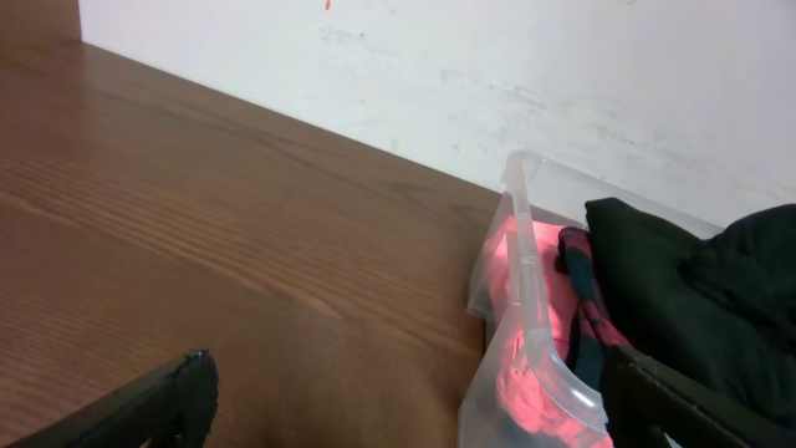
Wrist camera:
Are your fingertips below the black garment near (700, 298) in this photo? Yes.
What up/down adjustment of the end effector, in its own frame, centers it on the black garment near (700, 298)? Down 3.1 inches.
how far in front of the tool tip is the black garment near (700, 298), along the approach Around 5.3 inches.
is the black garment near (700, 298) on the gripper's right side Yes.
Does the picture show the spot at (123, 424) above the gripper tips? No.
